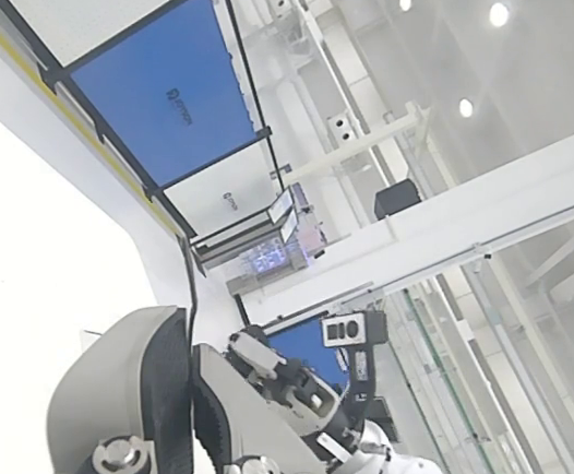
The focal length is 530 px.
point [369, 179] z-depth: 587 centimeters
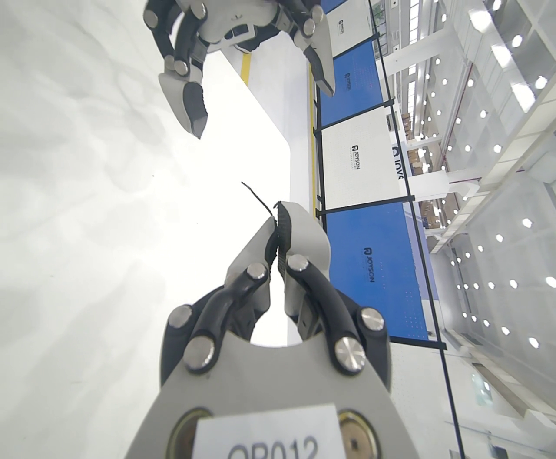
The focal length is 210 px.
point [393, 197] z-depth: 224 centimeters
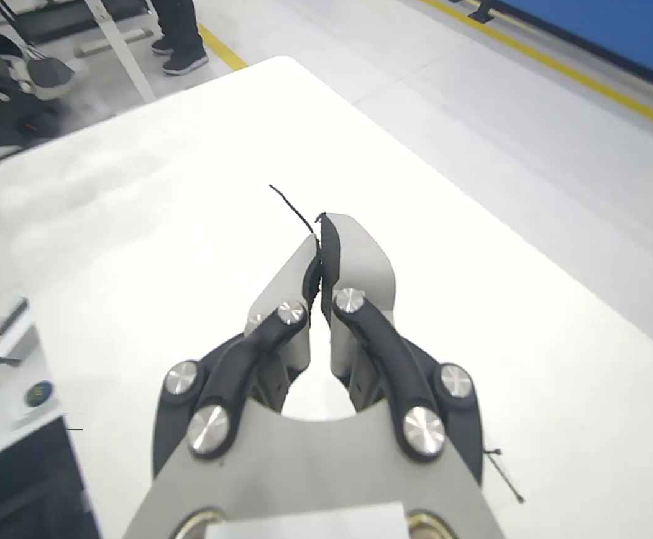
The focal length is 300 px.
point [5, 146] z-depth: 119 centimeters
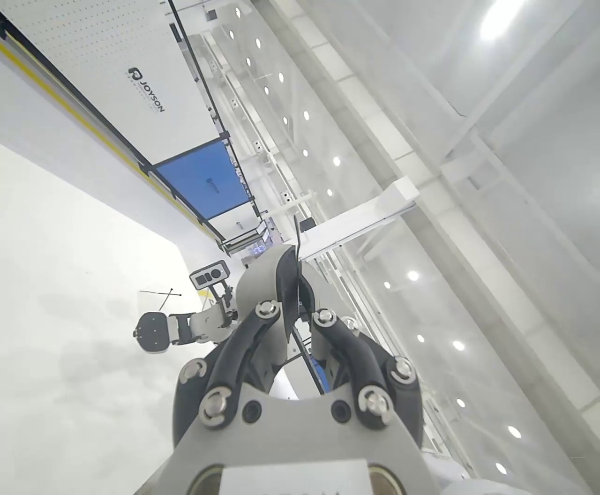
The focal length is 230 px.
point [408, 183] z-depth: 358 centimeters
